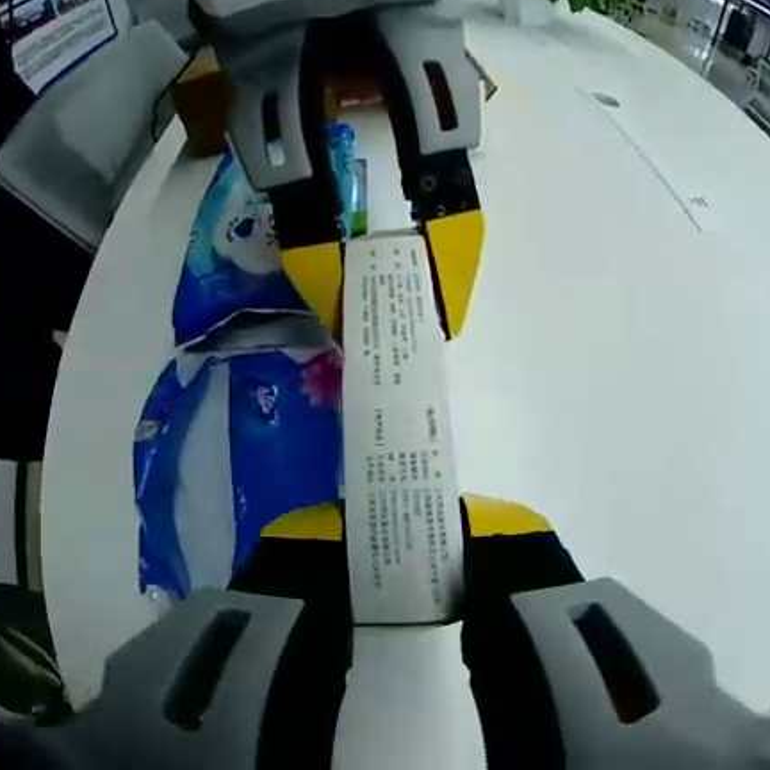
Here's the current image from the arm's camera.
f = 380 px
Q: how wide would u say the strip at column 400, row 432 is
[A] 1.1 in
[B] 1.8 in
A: [A]
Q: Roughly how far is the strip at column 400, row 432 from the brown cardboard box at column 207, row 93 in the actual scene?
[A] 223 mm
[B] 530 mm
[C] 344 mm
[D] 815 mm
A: [C]
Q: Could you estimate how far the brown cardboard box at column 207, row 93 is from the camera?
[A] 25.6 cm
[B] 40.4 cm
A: [A]
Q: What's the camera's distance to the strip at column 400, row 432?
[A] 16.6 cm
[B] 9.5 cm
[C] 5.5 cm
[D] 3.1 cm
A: [B]
